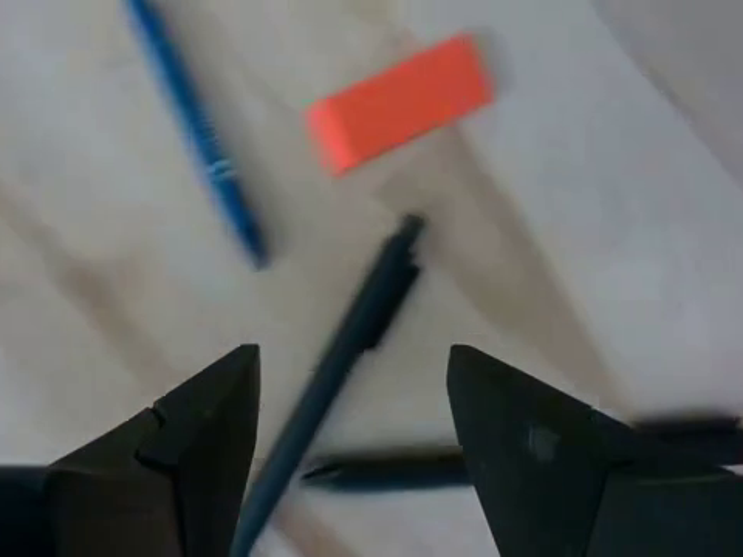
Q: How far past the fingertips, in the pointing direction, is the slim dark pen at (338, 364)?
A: roughly 1.5 inches
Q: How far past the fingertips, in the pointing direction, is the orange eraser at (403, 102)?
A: roughly 2.3 inches
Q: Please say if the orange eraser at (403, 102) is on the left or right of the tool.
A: right
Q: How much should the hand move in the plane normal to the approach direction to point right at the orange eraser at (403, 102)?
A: right by 0.6 inches, up by 2.2 inches
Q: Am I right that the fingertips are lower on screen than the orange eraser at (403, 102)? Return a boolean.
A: true
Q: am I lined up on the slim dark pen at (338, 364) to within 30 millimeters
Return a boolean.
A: true
